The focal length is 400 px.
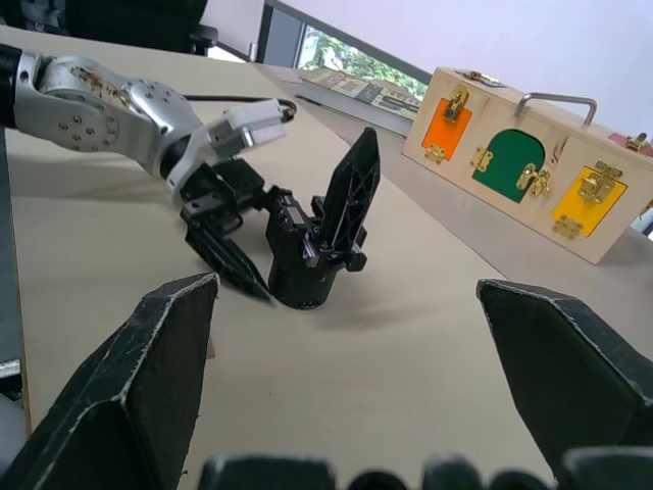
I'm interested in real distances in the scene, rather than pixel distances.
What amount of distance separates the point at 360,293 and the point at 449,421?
11.2cm

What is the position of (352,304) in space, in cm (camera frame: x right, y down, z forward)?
(1.6, 4.4, 30.6)

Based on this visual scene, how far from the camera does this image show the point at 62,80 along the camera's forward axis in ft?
0.879

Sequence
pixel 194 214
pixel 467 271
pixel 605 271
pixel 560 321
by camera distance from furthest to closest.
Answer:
1. pixel 605 271
2. pixel 467 271
3. pixel 194 214
4. pixel 560 321

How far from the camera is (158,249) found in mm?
292

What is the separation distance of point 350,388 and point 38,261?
21.3 centimetres

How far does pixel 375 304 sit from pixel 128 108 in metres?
0.234

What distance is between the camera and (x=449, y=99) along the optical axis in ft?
1.790

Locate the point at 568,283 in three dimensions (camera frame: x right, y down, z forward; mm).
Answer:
(255, 39, 429)

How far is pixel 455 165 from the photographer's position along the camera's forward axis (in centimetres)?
56.0

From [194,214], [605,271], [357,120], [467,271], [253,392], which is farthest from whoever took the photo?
[357,120]

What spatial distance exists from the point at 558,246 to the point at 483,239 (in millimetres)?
119

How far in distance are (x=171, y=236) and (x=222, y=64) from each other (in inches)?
20.93

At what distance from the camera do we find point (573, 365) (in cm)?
7.0

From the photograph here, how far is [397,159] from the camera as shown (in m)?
0.586

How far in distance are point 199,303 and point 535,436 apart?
0.257ft

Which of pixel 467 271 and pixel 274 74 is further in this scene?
pixel 274 74

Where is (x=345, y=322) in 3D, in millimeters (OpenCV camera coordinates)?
(10, 54, 289)

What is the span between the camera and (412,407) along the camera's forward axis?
0.245 meters

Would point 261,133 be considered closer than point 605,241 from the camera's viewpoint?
Yes

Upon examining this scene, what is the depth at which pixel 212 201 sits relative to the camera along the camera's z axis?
281 mm

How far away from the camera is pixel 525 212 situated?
516 millimetres

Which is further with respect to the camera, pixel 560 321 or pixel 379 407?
pixel 379 407
